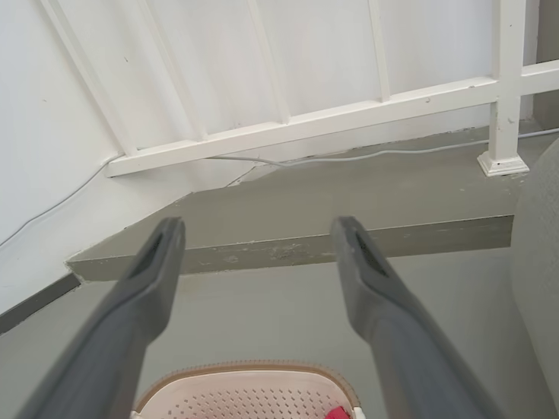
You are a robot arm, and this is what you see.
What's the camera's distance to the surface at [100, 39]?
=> Approximately 77.2 cm.
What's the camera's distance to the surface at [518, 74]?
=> Approximately 64.8 cm.
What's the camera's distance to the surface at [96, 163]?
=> Approximately 86.5 cm.
